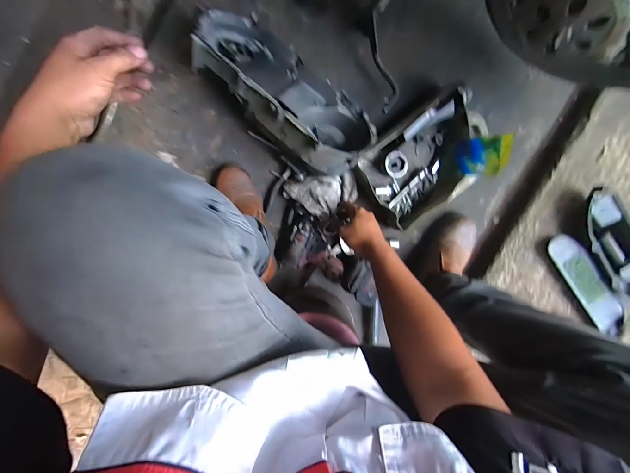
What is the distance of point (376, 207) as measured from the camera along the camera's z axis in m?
0.703

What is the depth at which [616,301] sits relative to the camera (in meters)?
0.755

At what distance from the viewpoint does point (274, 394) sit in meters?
0.245

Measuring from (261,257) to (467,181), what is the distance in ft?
1.633

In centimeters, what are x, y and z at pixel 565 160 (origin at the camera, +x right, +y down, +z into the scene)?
(69.7, -21.2, 76.7)

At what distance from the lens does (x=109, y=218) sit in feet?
0.483

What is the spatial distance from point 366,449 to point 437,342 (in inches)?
6.40

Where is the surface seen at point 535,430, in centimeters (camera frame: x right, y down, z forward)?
(19.6, 17.2, 24.5)

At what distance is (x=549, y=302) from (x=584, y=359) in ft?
2.093

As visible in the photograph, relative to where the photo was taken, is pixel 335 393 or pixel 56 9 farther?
pixel 56 9

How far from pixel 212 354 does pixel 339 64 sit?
2.238ft

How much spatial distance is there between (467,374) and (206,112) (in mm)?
693

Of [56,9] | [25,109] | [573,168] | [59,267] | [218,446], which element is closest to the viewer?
[59,267]

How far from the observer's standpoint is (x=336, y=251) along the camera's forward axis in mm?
690

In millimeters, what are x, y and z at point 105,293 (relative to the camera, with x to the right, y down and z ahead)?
(-116, 31, 153)

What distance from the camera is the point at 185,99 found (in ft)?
2.068

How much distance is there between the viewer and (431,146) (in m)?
0.688

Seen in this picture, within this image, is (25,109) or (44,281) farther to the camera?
(25,109)

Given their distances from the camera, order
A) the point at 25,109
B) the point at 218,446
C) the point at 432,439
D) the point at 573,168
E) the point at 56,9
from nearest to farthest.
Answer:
1. the point at 218,446
2. the point at 432,439
3. the point at 25,109
4. the point at 56,9
5. the point at 573,168

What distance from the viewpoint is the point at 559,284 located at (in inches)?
30.87

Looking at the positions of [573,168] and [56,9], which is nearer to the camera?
[56,9]

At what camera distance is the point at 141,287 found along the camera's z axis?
0.161 m

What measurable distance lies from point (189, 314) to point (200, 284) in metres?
0.022
